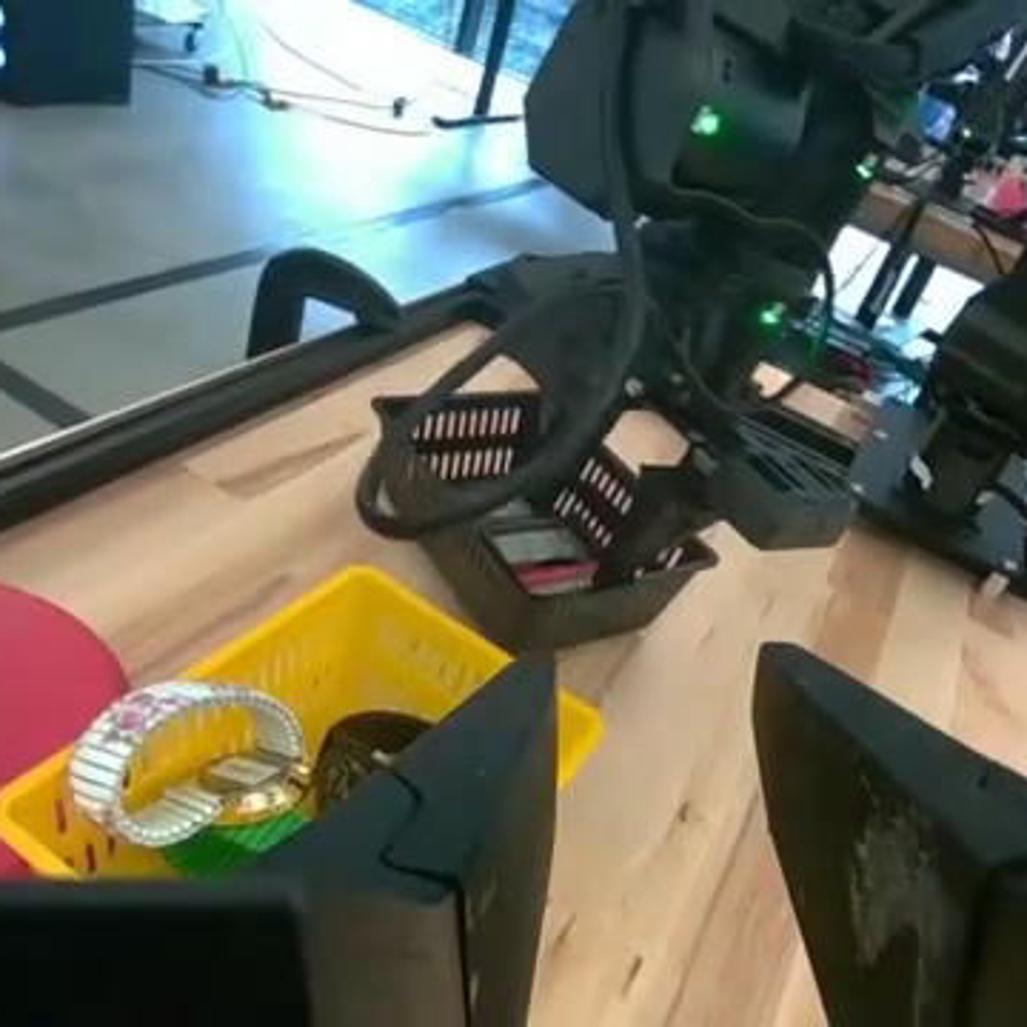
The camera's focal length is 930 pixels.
The estimated length of the metal-banded wristwatch is 2.9 inches.
Of the metal-banded wristwatch and the yellow tray, the camera is farther from the yellow tray.
The width of the metal-banded wristwatch is 1.7 inches.
The Euclidean distance from the metal-banded wristwatch @ (243,788) to the yellow tray @ (358,651) measures 3.2 inches.
